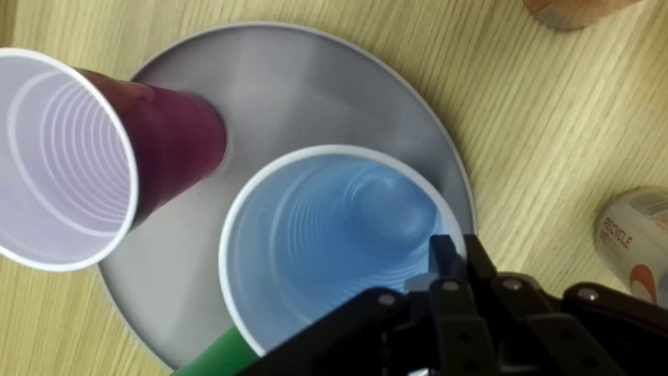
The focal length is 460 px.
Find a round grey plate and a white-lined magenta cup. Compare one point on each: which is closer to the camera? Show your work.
Round grey plate: pixel (300, 90), depth ≈ 28.5 cm
White-lined magenta cup: pixel (90, 145), depth ≈ 25.8 cm
Compare the depths: 25.8 < 28.5
Closer to the camera: white-lined magenta cup
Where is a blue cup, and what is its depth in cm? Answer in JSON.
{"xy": [335, 216], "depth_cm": 26.0}
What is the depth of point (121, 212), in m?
0.230
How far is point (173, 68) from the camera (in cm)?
29.4
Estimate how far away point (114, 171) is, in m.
0.263
